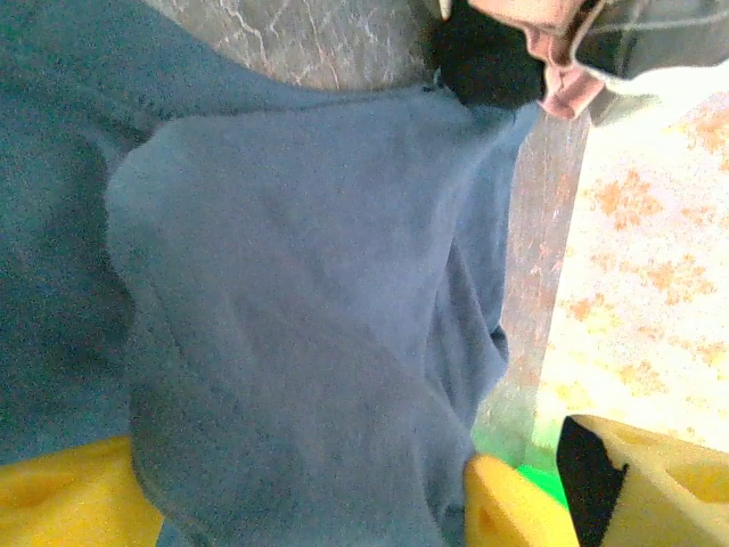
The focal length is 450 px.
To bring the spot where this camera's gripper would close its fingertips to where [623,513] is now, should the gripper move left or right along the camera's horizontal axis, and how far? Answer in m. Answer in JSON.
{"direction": "right", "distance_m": 0.042}

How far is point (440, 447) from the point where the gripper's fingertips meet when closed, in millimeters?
31

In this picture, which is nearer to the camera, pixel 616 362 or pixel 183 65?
pixel 183 65

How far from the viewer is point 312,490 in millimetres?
86

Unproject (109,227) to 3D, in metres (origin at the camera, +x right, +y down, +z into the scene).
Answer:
(-0.049, -0.009, 0.087)

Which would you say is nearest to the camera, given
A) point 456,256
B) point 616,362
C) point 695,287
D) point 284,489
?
point 284,489

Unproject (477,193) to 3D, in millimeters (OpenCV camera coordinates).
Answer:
(58, -40, 218)

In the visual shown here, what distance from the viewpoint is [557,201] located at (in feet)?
1.20

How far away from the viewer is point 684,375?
46.8 cm

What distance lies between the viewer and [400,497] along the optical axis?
9.9 cm

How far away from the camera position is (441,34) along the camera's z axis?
162 millimetres

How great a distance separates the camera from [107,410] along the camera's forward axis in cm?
10.3

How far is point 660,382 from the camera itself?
490 millimetres

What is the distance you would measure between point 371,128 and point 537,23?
5.5 cm

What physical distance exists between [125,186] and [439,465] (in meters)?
0.10

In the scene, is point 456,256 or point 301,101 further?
point 456,256

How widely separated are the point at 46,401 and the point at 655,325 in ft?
1.71

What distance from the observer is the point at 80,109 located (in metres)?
0.09

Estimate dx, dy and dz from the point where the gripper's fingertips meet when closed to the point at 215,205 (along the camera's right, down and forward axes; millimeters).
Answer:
(-33, -50, 6)

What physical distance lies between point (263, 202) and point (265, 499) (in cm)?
6.8

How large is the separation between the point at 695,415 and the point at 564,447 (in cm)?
52.5

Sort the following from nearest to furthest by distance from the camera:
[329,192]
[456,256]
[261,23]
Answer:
[261,23], [329,192], [456,256]

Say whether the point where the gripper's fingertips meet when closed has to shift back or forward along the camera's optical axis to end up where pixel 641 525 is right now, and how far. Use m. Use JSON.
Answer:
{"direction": "back", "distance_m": 0.026}

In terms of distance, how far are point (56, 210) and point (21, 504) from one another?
0.05 metres

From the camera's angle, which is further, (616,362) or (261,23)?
(616,362)

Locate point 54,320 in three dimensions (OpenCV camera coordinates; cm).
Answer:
(-6.3, 1.0, 9.2)

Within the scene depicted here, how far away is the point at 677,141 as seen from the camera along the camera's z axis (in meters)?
0.36
